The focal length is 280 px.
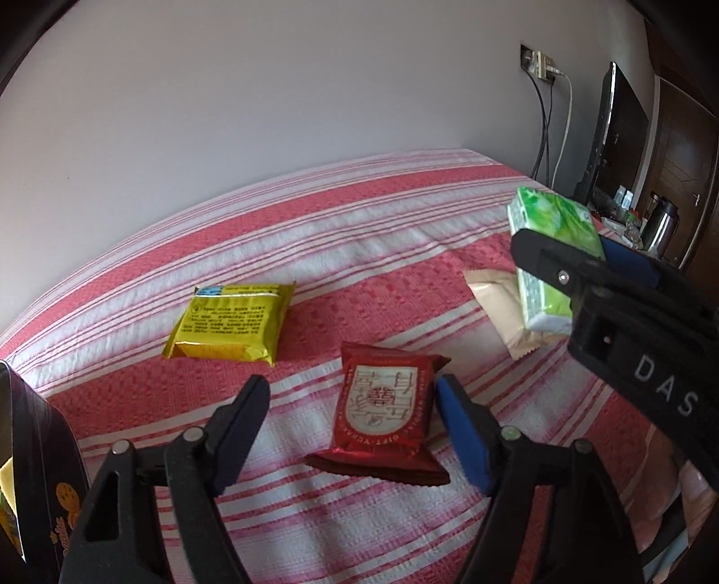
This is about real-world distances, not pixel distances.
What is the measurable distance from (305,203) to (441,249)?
16.2 cm

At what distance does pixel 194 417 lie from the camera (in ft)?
0.432

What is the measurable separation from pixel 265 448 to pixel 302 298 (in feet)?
0.346

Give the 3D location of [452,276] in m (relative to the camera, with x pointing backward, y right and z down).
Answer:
(-0.199, 0.077, -0.024)

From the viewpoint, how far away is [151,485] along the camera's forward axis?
5.5cm

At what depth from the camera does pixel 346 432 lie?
98mm

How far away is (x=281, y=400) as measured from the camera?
14.0 centimetres

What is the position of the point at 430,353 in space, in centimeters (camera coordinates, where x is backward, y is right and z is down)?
(-15.5, 4.6, 2.7)

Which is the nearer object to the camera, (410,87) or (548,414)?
(548,414)

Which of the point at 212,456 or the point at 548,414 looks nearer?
the point at 212,456

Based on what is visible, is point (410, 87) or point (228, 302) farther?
point (410, 87)

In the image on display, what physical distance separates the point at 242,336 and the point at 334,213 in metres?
0.175

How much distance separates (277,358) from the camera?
0.519ft

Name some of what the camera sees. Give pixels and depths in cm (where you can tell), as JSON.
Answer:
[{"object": "yellow packet", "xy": [232, 321], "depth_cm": 15.5}, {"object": "red-and-white striped bedspread", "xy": [360, 252], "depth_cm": 22.3}, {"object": "red snack packet", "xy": [382, 413], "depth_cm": 10.1}, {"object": "dark round tin", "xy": [41, 472]}, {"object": "beige packet", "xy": [499, 306], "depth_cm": 15.9}]

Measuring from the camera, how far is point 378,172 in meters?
0.351

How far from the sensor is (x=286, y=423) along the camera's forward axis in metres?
0.130

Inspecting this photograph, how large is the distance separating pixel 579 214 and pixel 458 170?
0.305 metres

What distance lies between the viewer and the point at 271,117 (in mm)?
303
